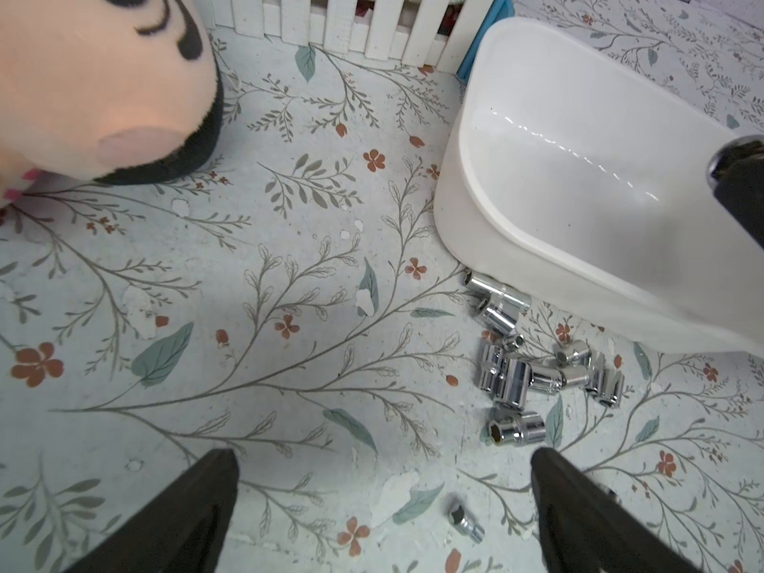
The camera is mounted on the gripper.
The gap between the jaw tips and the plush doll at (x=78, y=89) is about 152 mm.
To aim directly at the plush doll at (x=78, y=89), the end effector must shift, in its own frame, up.
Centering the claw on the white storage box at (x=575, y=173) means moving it 151 mm to the right and 45 mm up.
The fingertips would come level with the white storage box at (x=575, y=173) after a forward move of 209 mm.
